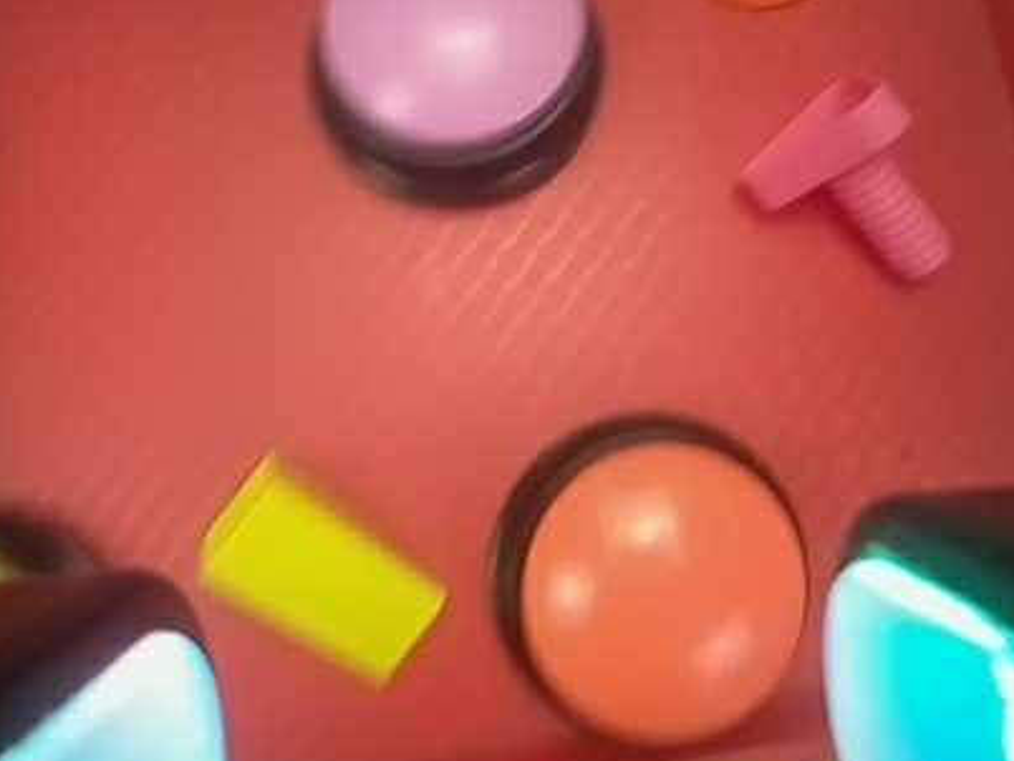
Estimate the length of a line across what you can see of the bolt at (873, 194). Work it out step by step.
Real span ≈ 6.2 cm
Opposite edges: (795, 117), (942, 263)
Apparent span = √((942 - 795)² + (263 - 117)²) = 207 px
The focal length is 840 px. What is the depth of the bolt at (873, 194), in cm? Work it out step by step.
Depth = focal length × real span / apparent span = 840 × 6.2 / 207 = 25.2 cm
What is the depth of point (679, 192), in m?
0.256
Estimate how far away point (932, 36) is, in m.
0.269
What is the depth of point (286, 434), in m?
0.240
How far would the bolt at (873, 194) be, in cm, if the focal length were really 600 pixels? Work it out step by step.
Depth = focal length × real span / apparent span = 600 × 6.2 / 207 = 18.0 cm
